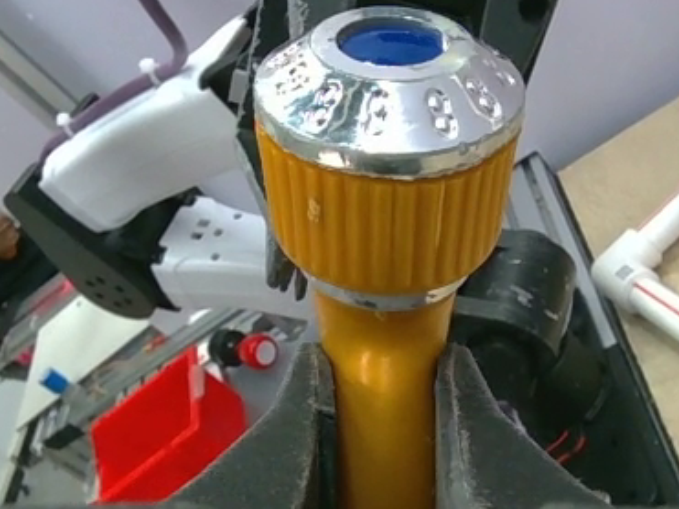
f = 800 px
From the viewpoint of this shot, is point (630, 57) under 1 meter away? yes
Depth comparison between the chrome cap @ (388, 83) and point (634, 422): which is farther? point (634, 422)
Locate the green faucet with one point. I don't see any green faucet in this image.
